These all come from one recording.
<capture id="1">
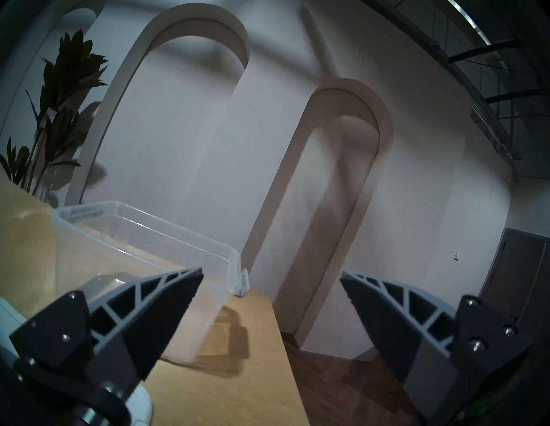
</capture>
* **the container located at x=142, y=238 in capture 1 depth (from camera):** 0.41 meters
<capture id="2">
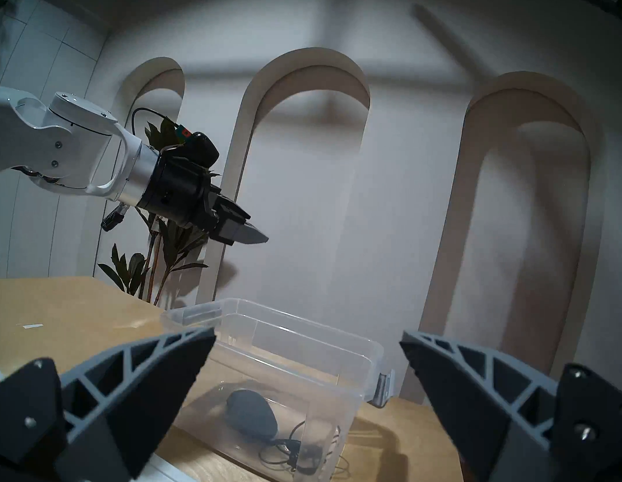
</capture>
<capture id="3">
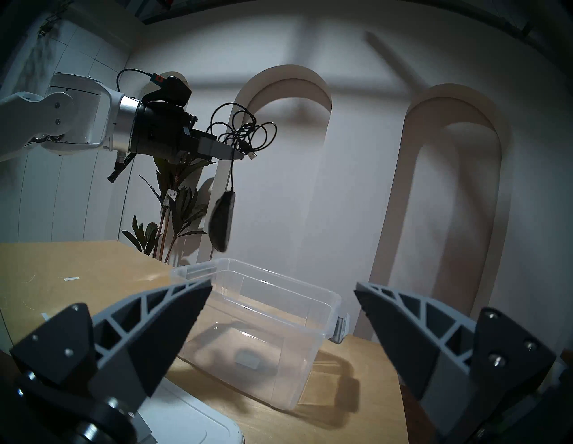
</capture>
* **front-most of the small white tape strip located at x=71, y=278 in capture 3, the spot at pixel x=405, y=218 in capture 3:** the small white tape strip located at x=71, y=278 in capture 3
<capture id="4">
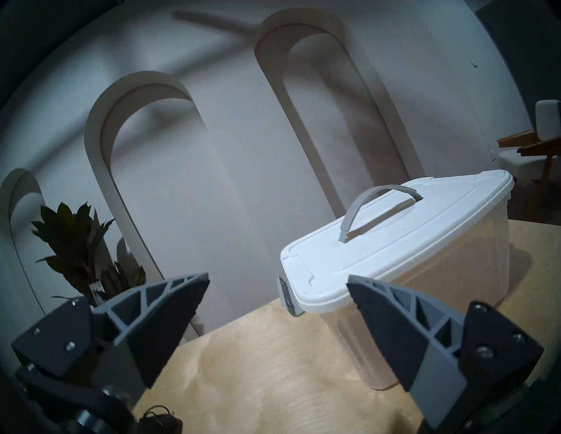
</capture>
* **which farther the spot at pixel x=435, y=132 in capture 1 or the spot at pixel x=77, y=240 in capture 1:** the spot at pixel x=435, y=132 in capture 1
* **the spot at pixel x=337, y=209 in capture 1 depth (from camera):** 1.80 meters
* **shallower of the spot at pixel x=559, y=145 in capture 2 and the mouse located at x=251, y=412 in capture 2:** the mouse located at x=251, y=412 in capture 2
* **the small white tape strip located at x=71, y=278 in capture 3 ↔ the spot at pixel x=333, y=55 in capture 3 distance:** 1.97 meters
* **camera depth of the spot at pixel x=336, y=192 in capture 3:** 1.44 meters
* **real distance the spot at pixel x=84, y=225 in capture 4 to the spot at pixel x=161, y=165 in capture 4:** 0.65 meters
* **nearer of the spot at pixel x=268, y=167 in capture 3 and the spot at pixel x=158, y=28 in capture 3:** the spot at pixel x=268, y=167 in capture 3
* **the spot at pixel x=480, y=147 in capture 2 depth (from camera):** 1.51 meters
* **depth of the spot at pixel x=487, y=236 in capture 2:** 1.47 meters
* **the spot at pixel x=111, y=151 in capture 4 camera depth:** 1.41 meters
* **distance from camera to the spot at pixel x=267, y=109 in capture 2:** 1.90 meters
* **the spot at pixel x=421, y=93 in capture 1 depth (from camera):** 1.65 meters
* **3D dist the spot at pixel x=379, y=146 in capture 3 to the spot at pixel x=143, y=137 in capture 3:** 1.43 meters
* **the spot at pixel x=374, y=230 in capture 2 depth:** 1.45 meters
